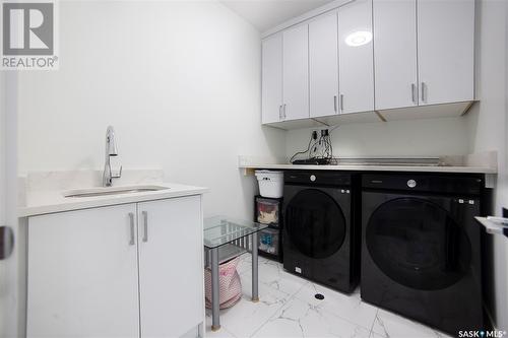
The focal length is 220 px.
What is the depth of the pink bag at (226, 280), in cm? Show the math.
Edges: (224, 262), (224, 309)
Actual size ~ 32.9 cm
Apparent size = 309 - 262 = 47 px
Depth = focal length * actual size / apparent size = 220 * 32.9 / 47 = 154.0 cm
